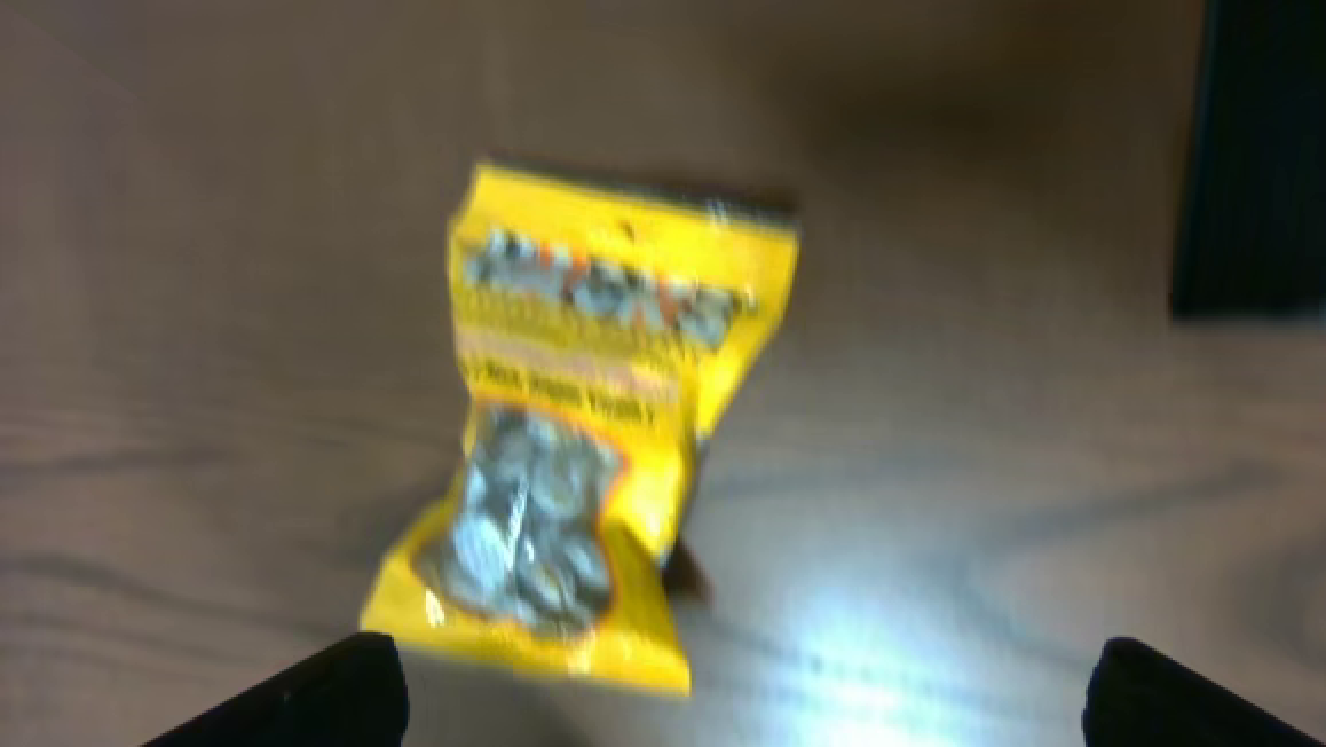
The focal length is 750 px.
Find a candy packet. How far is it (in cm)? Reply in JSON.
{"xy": [619, 285], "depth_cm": 22.2}
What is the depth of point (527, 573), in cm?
22.5
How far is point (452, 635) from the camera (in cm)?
23.4
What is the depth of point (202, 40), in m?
0.267
